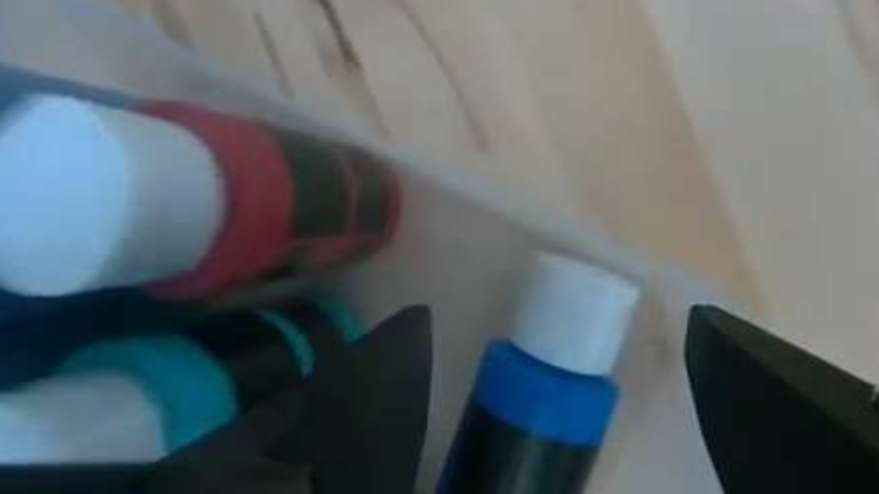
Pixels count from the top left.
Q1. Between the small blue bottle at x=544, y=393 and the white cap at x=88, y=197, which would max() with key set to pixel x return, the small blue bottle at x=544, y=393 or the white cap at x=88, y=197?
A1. the small blue bottle

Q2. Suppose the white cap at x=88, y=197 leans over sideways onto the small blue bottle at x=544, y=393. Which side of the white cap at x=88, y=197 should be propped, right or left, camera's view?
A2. right

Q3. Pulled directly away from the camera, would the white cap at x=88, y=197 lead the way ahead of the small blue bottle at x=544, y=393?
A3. no

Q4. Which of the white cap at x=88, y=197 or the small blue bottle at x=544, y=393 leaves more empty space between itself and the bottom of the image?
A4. the white cap

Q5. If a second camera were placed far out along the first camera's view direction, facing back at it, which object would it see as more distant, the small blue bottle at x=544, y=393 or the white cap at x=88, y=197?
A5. the white cap

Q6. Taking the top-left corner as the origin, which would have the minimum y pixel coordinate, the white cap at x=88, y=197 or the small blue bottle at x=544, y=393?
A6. the white cap

